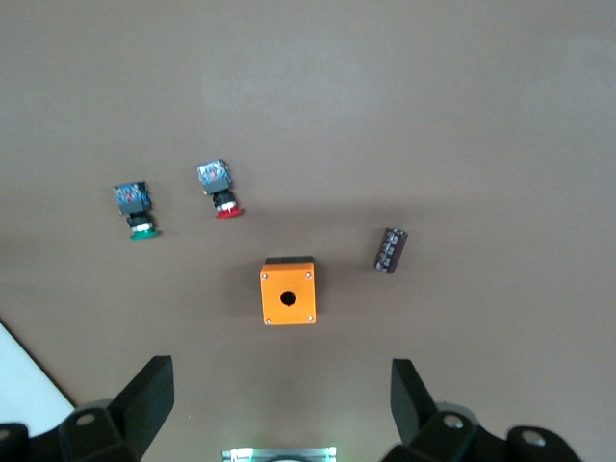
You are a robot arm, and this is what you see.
Query: Depth to point (530, 436), please.
A: 21.4 centimeters
B: 14.3 centimeters
C: 6.4 centimeters
D: 9.6 centimeters
Result: D: 9.6 centimeters
Query: Let me know the depth of point (31, 49).
A: 89.0 centimeters
B: 48.5 centimeters
Result: B: 48.5 centimeters
Query: How far off is point (530, 436) from point (55, 120)?
A: 61.4 centimeters
B: 38.7 centimeters
Result: A: 61.4 centimeters
Query: What's the depth to point (55, 120)?
A: 50.6 centimeters
B: 23.1 centimeters
Result: A: 50.6 centimeters
Query: Work out how far point (248, 127) is from point (322, 310).
A: 61.6 centimeters
B: 29.1 centimeters
Result: B: 29.1 centimeters
